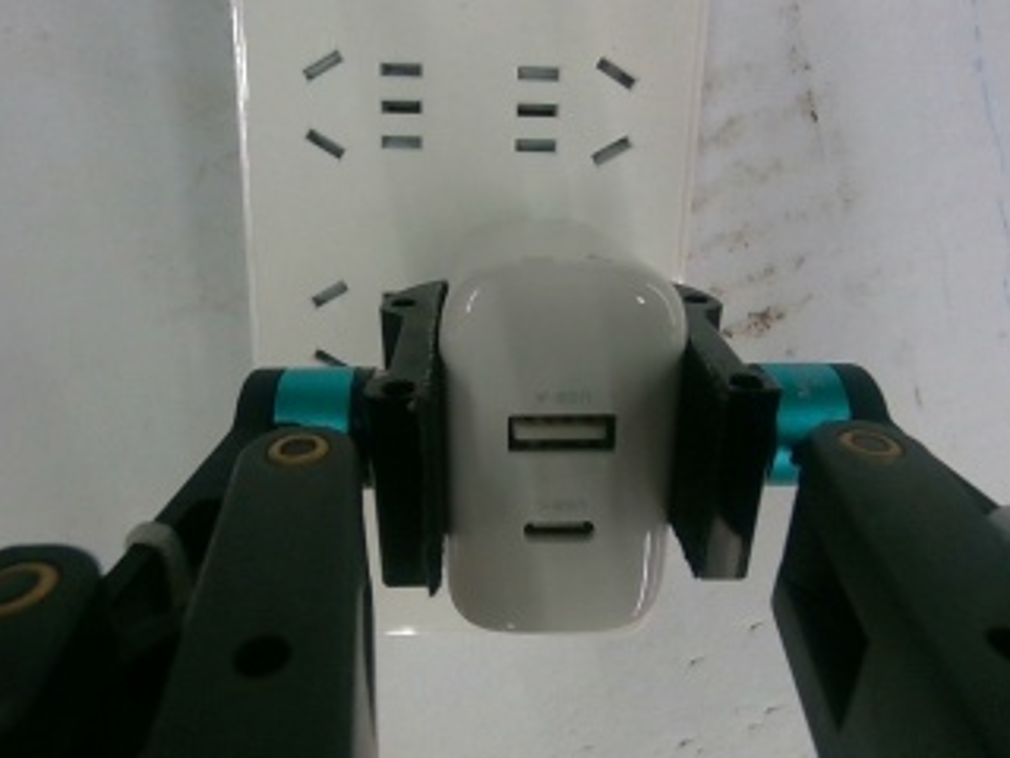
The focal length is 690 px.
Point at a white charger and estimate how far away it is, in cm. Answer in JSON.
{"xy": [563, 453], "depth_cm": 9.5}
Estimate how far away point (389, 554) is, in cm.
8.7
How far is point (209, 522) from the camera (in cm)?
7.6
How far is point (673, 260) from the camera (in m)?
0.134
